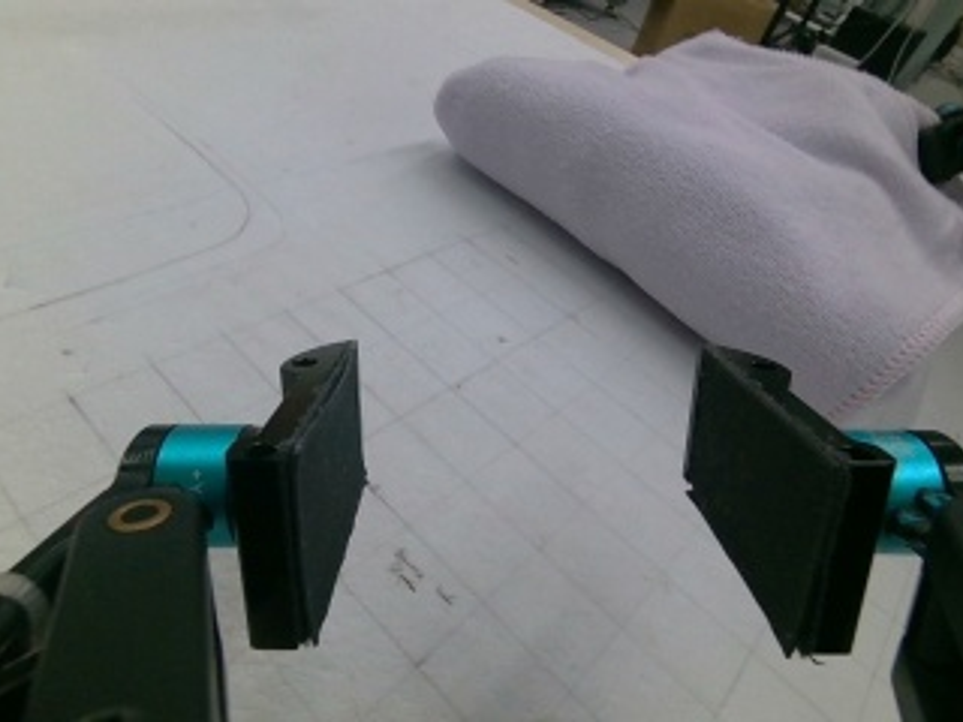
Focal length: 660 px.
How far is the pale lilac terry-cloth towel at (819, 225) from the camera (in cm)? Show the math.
Real span ≈ 15.8 cm
Edges: (577, 64), (960, 319)
Span in the image = √((960 − 577)² + (319 − 64)²) = 460 px
Depth = focal length × real span / span in the image = 660 × 15.8 / 460 = 22.7 cm
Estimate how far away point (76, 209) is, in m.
0.193
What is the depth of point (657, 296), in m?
0.228
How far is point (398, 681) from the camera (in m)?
0.121
